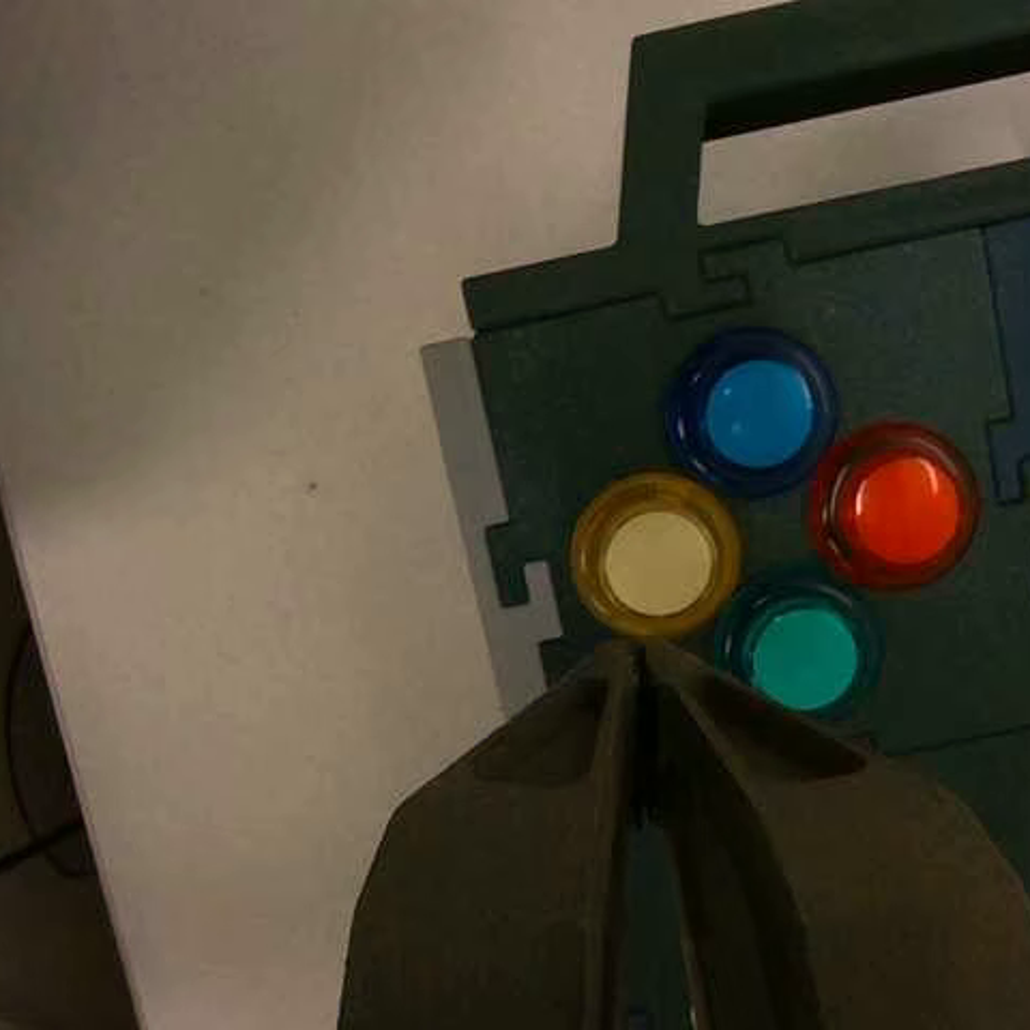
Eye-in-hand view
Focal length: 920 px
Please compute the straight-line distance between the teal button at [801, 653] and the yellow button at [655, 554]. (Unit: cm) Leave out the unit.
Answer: 3.4
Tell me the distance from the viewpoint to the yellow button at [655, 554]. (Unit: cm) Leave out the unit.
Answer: 17.3
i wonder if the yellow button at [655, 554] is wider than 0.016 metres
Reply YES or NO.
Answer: YES
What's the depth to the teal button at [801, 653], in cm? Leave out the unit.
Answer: 17.3
